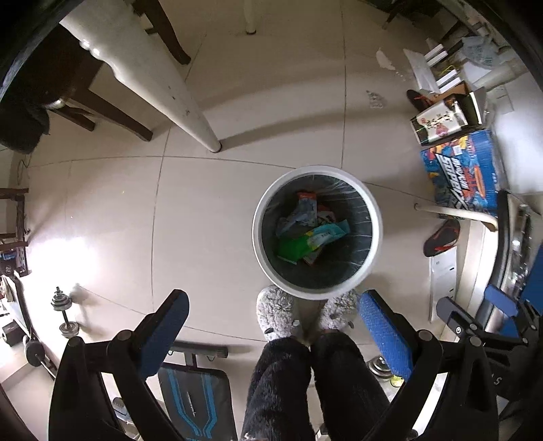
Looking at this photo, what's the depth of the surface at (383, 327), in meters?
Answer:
0.081 m
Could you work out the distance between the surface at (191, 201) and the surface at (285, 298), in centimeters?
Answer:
40.3 cm
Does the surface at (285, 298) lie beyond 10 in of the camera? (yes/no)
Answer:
yes
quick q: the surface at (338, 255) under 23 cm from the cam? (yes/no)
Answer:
no
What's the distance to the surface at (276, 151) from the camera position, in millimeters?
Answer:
589 mm
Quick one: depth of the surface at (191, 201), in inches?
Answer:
23.6 in
